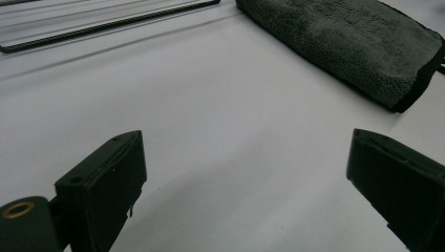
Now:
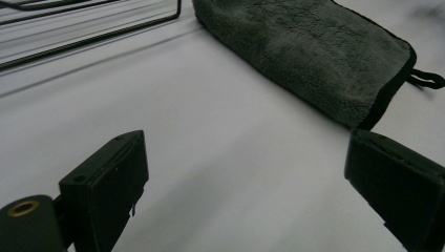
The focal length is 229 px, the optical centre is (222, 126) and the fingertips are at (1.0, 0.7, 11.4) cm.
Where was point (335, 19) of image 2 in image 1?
[367, 9]
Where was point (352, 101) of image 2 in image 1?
[394, 78]
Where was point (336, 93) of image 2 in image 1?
[377, 71]
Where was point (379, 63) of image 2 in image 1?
[413, 49]
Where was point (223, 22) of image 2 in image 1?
[265, 6]
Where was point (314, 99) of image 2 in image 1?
[354, 78]
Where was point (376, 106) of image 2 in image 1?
[418, 82]
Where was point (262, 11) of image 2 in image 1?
out of view
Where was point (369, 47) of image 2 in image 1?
[403, 35]
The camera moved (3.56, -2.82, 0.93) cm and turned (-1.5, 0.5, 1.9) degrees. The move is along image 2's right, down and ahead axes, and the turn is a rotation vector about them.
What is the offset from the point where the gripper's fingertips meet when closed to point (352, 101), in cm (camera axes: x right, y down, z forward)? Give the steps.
Same point in image 1: (394, 78)
Lens distortion: small
With the camera's turn undone = (394, 78) rotated by (1.5, -0.5, -1.9) degrees = (390, 66)
Disparity in x = 390 − 352 = 38 px
Pixels from centre = 390 − 222 = 168 px
Depth = (focal length × move right − pixels from centre × move ahead) ÷ disparity = (229 × 3.56 − 168 × 0.93) ÷ 38 = (815.24 − 156.24) ÷ 38 = 659 ÷ 38 = 17.3 cm
Right of the camera = (x − centre x) × depth ÷ focal length = (352 − 222) × 17.3 ÷ 229 = 9.8 cm
Down from the camera = (y − centre y) × depth ÷ focal length = (101 − 126) × 17.3 ÷ 229 = -1.9 cm
From the fingertips = (right, down, depth) − fingertips = (9.8, -1.9, 17.3) − (1.0, 0.7, 11.4) = (8.8, -2.6, 5.9) cm
Would closing now pinch that exact spot? no
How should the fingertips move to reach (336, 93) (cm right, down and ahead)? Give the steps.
Same point in image 1: (377, 71)
Lens distortion: small
With the camera's turn undone = (377, 71) rotated by (1.5, -0.5, -1.9) degrees = (373, 60)
Disparity in x = 373 − 336 = 37 px
Pixels from centre = 373 − 222 = 151 px
Depth = (focal length × move right − pixels from centre × move ahead) ÷ disparity = (229 × 3.56 − 151 × 0.93) ÷ 37 = (815.24 − 140.43) ÷ 37 = 674.81 ÷ 37 = 18.2 cm
Right of the camera = (x − centre x) × depth ÷ focal length = (336 − 222) × 18.2 ÷ 229 = 9.1 cm
Down from the camera = (y − centre y) × depth ÷ focal length = (93 − 126) × 18.2 ÷ 229 = -2.6 cm
From the fingertips = (right, down, depth) − fingertips = (9.1, -2.6, 18.2) − (1.0, 0.7, 11.4) = (8.1, -3.3, 6.8) cm
Would closing now pinch that exact spot? no
